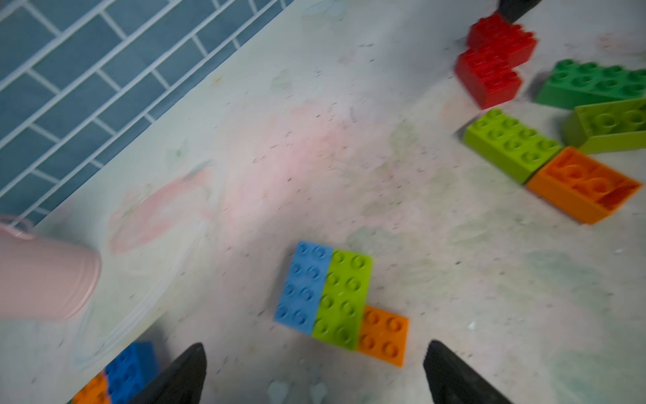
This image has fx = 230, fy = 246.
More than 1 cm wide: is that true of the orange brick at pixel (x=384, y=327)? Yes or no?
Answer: Yes
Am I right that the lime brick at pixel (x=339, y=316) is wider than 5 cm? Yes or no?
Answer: No
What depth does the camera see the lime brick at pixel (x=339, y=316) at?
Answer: 15.9 cm or so.
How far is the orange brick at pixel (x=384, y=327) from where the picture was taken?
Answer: About 15.9 cm.
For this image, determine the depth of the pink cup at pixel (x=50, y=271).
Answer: 25.2 cm, roughly.
